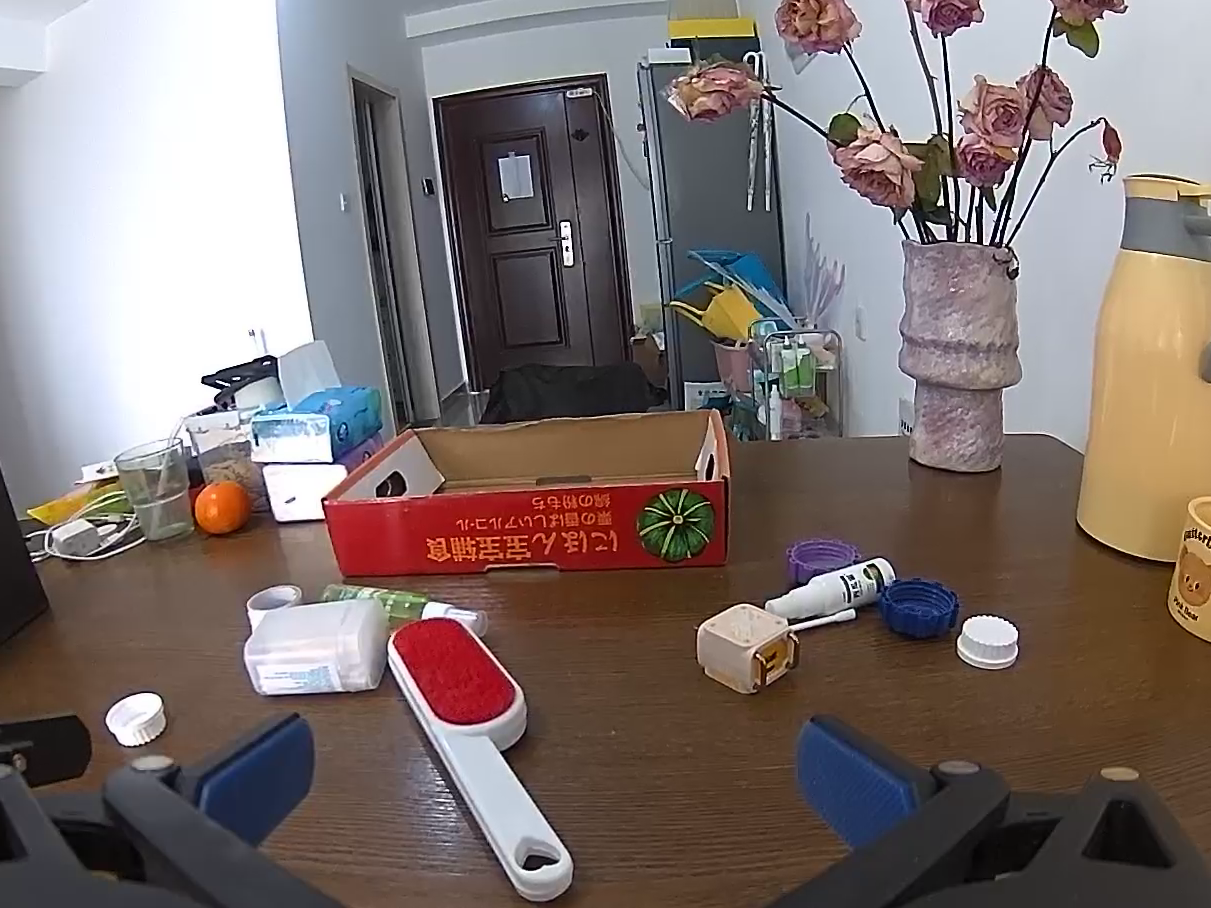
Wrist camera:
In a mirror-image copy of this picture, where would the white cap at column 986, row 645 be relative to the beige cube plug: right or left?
left
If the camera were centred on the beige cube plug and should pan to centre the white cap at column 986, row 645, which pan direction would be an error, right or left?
left
